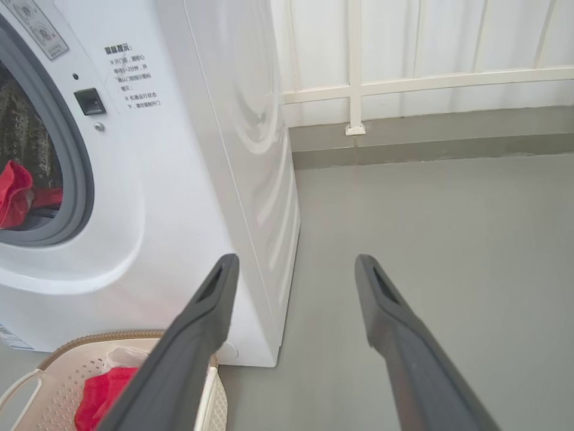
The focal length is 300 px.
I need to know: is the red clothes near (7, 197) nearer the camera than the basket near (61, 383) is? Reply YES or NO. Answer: YES.
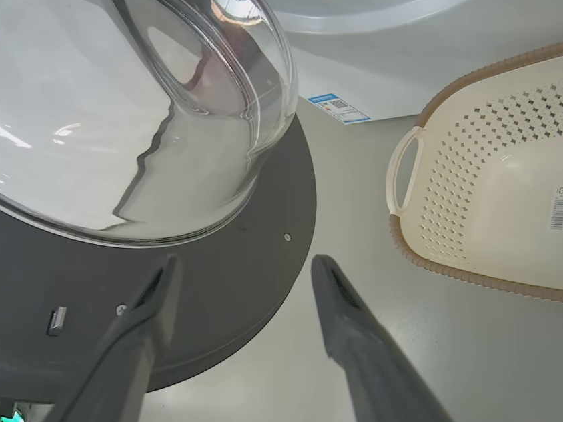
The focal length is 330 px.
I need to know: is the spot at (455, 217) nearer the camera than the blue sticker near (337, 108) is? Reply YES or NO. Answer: YES.
